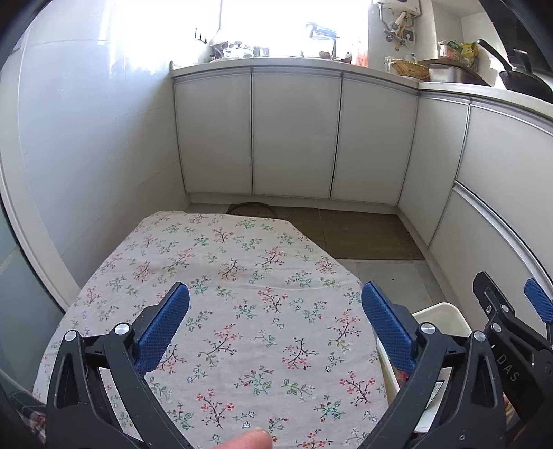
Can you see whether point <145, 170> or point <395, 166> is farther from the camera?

point <395, 166>

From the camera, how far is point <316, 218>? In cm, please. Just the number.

106.9

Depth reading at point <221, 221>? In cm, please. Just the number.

54.0

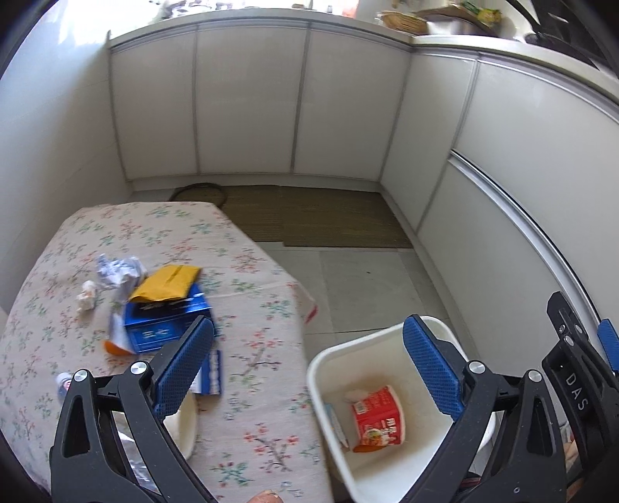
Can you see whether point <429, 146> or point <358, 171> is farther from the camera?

point <358, 171>

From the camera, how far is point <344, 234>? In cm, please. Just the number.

84.5

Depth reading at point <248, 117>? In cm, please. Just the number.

76.8

